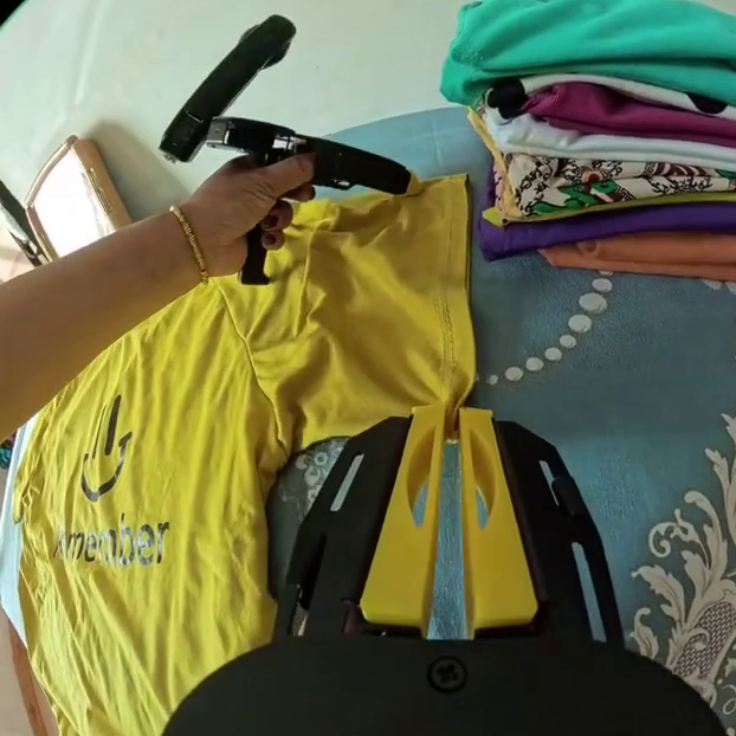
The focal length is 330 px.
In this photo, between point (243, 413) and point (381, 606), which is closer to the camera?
point (381, 606)

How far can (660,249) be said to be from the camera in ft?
0.538

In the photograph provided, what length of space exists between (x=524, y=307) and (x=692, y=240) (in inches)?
5.30

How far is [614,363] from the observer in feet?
0.557

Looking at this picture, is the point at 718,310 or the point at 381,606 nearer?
the point at 381,606

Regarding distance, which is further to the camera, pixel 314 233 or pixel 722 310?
pixel 314 233

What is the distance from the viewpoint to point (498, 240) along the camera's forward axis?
23.2 cm

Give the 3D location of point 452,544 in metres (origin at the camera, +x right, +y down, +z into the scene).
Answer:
(0.043, 0.094, 0.157)

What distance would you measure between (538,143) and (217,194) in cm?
20.7

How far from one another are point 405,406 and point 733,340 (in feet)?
0.786

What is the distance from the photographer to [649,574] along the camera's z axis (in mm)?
103

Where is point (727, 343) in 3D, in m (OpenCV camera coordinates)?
(0.238, -0.029, 0.139)

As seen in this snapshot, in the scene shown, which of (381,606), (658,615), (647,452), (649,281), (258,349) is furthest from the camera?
(258,349)

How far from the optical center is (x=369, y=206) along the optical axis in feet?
1.102

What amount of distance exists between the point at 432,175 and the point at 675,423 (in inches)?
13.61

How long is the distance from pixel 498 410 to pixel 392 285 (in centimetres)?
13.3

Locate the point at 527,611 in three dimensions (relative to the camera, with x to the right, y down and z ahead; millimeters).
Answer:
(29, 47, 48)

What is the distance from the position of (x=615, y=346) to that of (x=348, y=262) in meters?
0.231

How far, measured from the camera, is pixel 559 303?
20.9cm

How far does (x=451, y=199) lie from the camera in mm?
303

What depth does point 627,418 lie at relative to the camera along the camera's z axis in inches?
5.89

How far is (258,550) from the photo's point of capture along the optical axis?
188mm

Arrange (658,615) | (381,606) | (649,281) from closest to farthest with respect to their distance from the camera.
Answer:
(381,606) → (658,615) → (649,281)
